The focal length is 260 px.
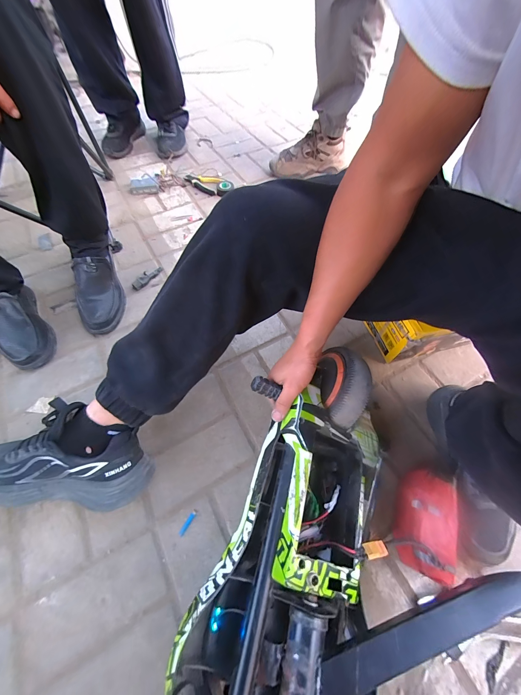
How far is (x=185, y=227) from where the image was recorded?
788 millimetres

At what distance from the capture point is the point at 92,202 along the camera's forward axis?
0.511 meters

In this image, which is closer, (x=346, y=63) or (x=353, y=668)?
(x=353, y=668)

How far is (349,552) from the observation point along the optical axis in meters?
0.317

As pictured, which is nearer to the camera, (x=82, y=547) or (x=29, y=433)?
(x=82, y=547)

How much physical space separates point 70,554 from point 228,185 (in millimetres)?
983

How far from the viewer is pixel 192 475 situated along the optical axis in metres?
0.455

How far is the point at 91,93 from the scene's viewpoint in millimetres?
958

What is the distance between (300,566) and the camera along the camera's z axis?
0.287 metres

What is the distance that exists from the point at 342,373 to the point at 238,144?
1.082 metres

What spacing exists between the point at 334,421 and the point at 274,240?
10.70 inches

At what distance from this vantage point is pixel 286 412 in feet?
1.240

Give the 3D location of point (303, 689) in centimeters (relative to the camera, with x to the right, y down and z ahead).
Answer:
(4.1, 32.4, 24.5)

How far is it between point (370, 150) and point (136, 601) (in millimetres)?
640

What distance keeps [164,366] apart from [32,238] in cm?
70.3

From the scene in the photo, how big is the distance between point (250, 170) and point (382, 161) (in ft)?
2.828

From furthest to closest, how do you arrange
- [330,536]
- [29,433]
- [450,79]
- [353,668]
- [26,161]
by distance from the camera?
[29,433]
[26,161]
[330,536]
[353,668]
[450,79]

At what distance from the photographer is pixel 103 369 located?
1.814ft

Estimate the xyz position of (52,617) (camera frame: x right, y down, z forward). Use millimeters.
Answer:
(-291, 377, 362)

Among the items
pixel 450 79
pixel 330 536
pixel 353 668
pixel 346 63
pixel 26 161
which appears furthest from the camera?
pixel 346 63

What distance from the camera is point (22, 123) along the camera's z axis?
387mm

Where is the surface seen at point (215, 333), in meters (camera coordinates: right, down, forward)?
(-0.065, -0.020, 0.371)

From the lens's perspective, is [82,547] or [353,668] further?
[82,547]
